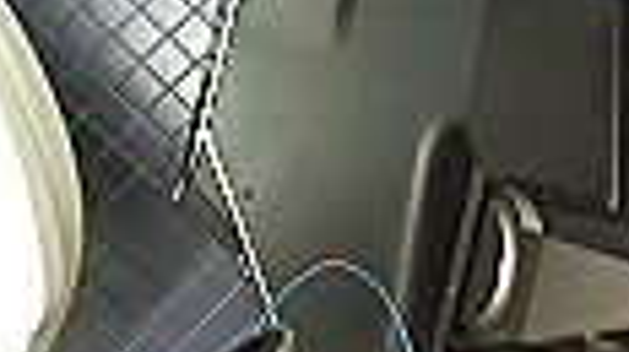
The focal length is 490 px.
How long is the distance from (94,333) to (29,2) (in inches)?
17.34

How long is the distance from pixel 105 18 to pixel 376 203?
1.475 feet

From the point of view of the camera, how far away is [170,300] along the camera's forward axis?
27.29 inches

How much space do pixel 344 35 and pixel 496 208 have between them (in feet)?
0.645

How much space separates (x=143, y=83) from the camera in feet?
2.129

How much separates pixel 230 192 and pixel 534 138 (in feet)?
1.007

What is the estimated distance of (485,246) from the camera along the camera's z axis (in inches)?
14.91

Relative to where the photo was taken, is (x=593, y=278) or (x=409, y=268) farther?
(x=409, y=268)

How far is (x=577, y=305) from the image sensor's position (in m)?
0.300

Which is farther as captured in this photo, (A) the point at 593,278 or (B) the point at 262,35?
(B) the point at 262,35

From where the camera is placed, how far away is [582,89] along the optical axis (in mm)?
500

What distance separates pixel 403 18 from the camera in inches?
17.17

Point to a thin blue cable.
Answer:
[338, 262]

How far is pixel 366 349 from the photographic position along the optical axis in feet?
1.341

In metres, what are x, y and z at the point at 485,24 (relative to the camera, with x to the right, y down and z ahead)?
(0.178, -0.159, 0.493)

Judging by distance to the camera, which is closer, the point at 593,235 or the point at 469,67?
the point at 593,235

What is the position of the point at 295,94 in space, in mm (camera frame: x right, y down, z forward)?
(-16, -70, 414)

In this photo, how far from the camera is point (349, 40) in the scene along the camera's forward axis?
16.76 inches
